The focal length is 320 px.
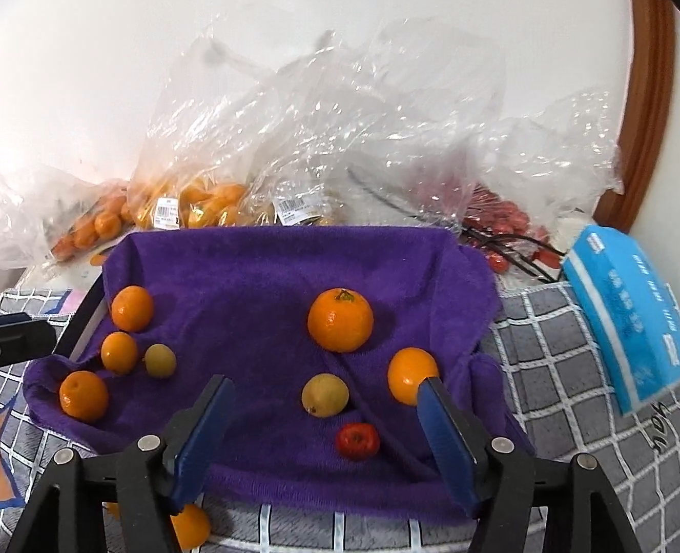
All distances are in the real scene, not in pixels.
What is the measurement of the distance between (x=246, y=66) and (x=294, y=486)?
13.26 inches

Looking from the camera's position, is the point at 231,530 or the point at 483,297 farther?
the point at 483,297

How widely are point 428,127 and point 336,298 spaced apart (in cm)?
14.1

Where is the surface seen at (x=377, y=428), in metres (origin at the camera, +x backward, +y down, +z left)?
(-0.166, 0.087, -0.022)

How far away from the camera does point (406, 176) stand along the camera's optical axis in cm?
25.2

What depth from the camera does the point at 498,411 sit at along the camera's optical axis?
0.479 feet

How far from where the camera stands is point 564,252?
0.283 metres

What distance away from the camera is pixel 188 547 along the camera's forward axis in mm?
110

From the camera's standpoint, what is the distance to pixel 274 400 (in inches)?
7.42

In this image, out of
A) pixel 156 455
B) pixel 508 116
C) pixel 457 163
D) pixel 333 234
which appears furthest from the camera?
pixel 508 116

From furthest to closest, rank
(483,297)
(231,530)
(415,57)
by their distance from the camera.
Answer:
1. (415,57)
2. (483,297)
3. (231,530)

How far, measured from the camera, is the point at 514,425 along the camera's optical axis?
156 mm

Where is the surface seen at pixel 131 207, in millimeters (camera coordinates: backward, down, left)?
(-342, -96, 271)

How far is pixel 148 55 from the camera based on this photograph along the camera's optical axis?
0.273 m

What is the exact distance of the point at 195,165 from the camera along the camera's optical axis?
0.315 metres

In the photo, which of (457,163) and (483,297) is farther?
(457,163)

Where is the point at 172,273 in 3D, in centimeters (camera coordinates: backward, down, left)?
(-27.7, -0.5, 16.2)

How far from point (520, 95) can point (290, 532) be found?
1.596 ft

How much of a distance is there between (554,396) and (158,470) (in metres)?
0.235

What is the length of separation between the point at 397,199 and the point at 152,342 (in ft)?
0.803

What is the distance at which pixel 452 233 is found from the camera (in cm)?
25.5

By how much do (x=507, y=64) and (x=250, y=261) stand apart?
379 mm

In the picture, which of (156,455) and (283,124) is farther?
(283,124)
